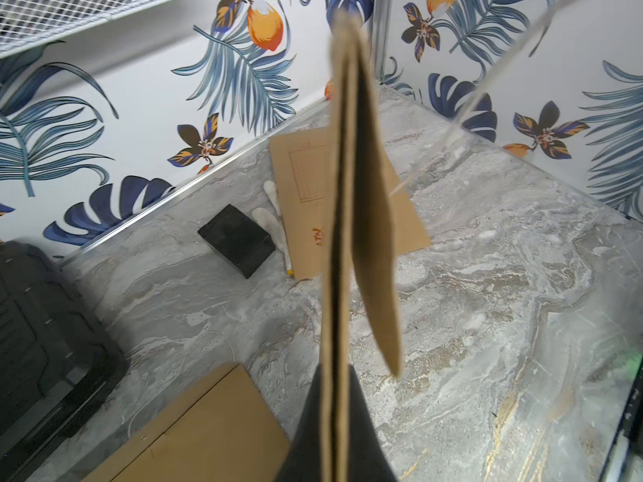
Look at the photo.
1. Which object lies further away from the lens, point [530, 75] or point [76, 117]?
Point [530, 75].
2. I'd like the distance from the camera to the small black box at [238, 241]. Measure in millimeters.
439 millimetres.
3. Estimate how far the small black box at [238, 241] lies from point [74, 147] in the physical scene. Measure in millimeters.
271 millimetres.
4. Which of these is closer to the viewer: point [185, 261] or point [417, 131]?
Point [185, 261].
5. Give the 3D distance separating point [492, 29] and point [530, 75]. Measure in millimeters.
117 millimetres.
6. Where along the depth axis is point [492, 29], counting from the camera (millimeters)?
503 millimetres.
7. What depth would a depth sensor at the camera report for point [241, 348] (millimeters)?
401 millimetres.
